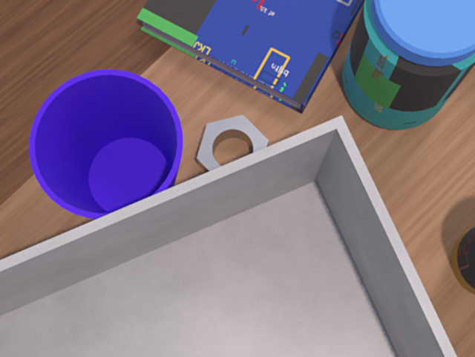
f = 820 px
Estimate how far from the lens the cup at (105, 143) is. Answer in a sentence. The cup at (105, 143) is at a depth of 50.6 cm.
Estimate how far from the lens pixel (315, 349) is. Answer in a sentence. Pixel (315, 349) is at a depth of 48.1 cm.
Estimate how far from the lens pixel (176, 39) is. Answer in a sentence. Pixel (176, 39) is at a depth of 51.5 cm.
Estimate how far from the lens pixel (309, 168) is. Answer in a sentence. Pixel (309, 168) is at a depth of 45.5 cm.
Estimate how far from the lens pixel (223, 325) is. Answer in a sentence. Pixel (223, 325) is at a depth of 48.5 cm.
Estimate how far from the lens pixel (249, 343) is. Answer in a sentence. Pixel (249, 343) is at a depth of 48.3 cm.
Give me the range from the camera to pixel (224, 256). Answer in a sentence. The depth of pixel (224, 256) is 49.4 cm.
